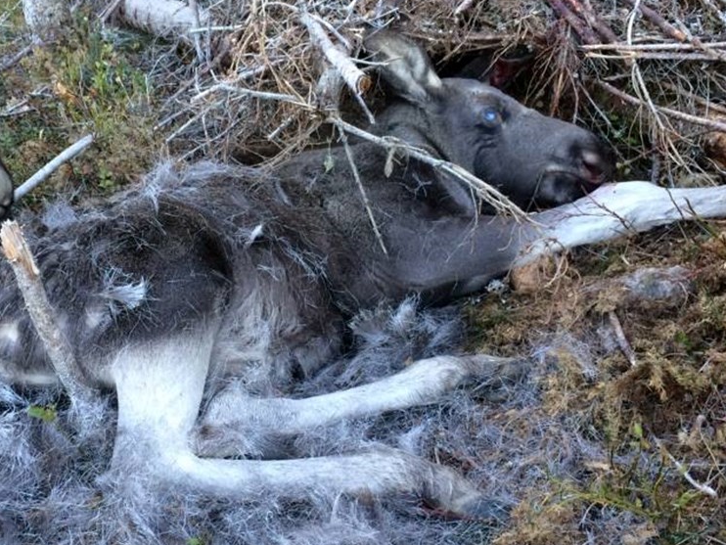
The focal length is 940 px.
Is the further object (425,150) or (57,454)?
(425,150)

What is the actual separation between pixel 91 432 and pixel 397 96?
2234 mm

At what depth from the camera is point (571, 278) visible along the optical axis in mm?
4118

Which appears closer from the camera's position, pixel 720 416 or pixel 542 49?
pixel 720 416

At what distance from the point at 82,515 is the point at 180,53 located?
2.73 meters

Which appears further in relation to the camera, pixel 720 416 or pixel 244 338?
pixel 244 338

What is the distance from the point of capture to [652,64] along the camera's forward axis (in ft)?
14.2

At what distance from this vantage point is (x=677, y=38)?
4158 millimetres

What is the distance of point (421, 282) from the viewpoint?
4.35 metres

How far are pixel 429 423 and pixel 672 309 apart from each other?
105cm

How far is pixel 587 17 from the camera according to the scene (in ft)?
14.0

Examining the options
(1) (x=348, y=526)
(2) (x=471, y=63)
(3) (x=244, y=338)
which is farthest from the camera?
(2) (x=471, y=63)

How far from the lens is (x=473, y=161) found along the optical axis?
186 inches

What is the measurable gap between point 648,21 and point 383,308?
1751 millimetres

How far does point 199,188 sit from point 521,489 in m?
1.95

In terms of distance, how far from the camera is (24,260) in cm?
311

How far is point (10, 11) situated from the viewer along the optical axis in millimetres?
5489

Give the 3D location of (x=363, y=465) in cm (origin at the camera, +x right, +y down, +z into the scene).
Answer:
(0, 72, 356)

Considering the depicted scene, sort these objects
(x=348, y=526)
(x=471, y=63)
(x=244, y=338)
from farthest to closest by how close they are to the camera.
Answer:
(x=471, y=63) → (x=244, y=338) → (x=348, y=526)

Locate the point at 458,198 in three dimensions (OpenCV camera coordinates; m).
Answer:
(0.45, -0.35, 4.52)

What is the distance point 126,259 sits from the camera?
12.7 feet

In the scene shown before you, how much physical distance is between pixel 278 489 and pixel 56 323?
1.03 meters

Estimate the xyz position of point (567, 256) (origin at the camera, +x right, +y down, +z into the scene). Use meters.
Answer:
(0.89, -0.07, 4.21)
